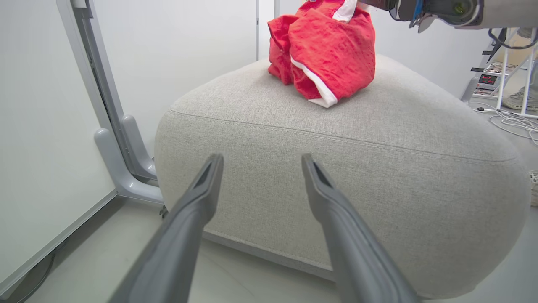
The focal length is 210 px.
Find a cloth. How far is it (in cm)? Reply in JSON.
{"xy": [322, 54], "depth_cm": 27.8}
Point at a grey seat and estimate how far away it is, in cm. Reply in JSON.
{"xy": [423, 165], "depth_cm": 22.6}
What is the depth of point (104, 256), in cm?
45.1
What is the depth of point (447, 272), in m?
0.251
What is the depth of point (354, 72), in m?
0.289
